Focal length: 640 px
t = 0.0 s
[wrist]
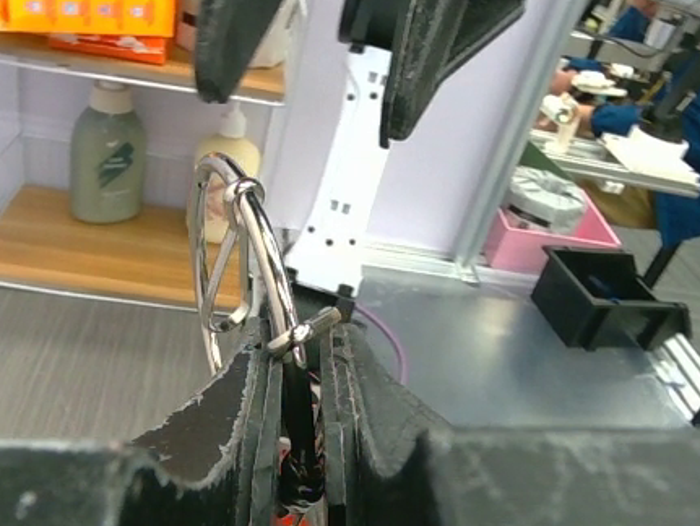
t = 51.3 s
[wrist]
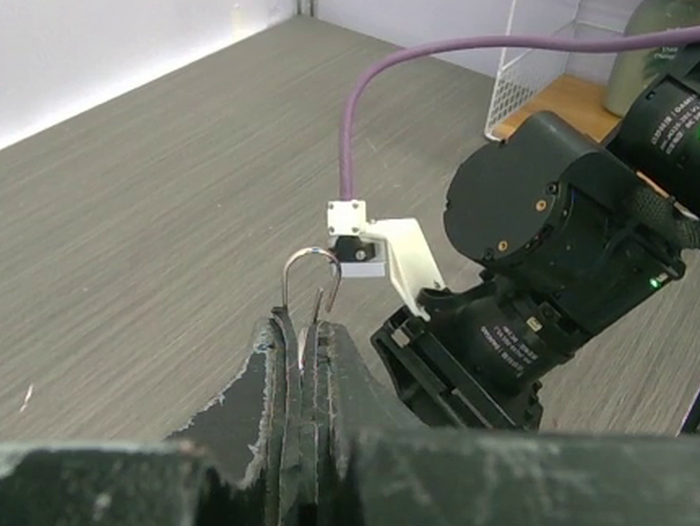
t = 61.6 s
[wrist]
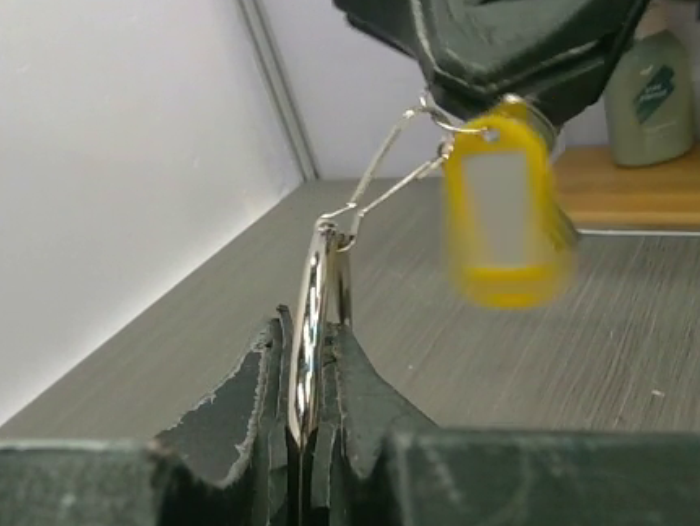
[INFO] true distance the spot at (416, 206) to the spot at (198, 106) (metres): 0.35
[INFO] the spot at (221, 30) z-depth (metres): 0.93
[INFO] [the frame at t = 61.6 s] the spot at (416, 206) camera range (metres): 0.84
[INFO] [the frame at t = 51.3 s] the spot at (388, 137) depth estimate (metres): 0.73
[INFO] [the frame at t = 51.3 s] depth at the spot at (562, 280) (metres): 0.27
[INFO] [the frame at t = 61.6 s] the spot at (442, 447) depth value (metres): 0.03
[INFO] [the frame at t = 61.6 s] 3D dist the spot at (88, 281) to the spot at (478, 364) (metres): 0.50
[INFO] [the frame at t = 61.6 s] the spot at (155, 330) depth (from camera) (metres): 0.76
